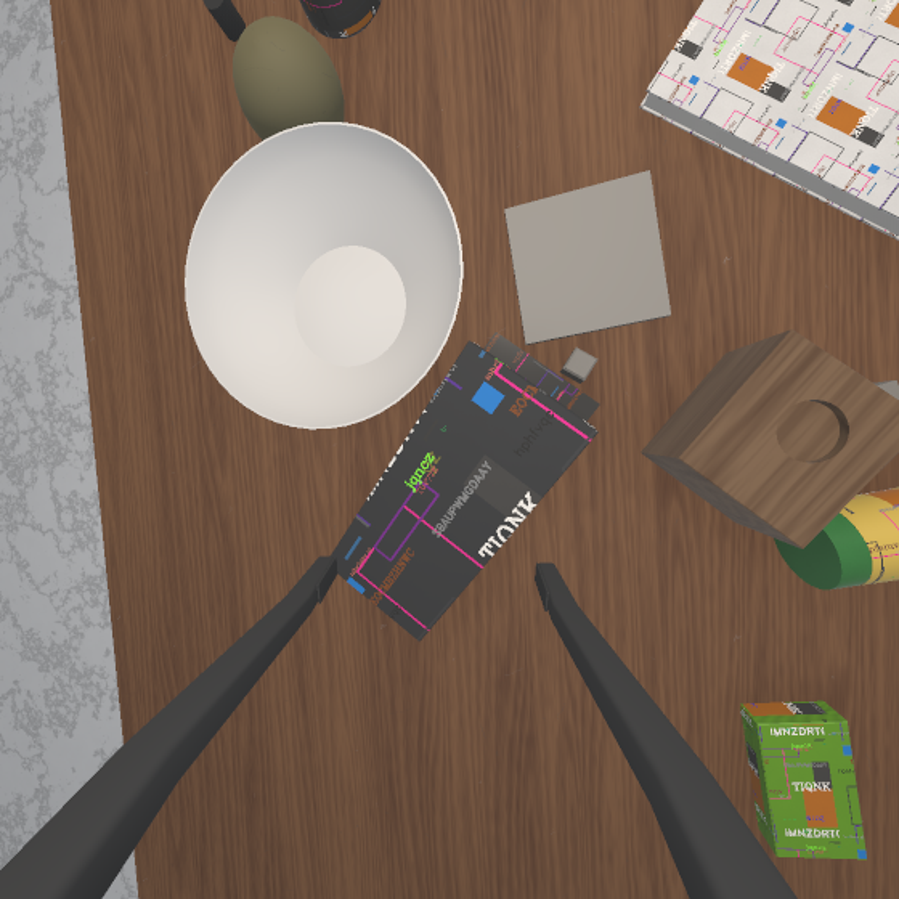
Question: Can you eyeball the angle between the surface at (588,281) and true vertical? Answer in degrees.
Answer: 90

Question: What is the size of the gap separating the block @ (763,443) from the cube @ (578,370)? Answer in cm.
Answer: 6.6

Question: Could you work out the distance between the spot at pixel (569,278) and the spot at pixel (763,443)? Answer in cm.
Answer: 16.2

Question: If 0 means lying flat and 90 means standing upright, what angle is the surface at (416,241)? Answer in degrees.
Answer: 42

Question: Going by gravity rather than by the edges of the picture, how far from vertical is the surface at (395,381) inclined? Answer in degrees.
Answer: 44

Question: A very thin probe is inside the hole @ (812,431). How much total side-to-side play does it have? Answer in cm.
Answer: 3.4

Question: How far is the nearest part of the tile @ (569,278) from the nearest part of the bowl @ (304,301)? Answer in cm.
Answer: 5.7

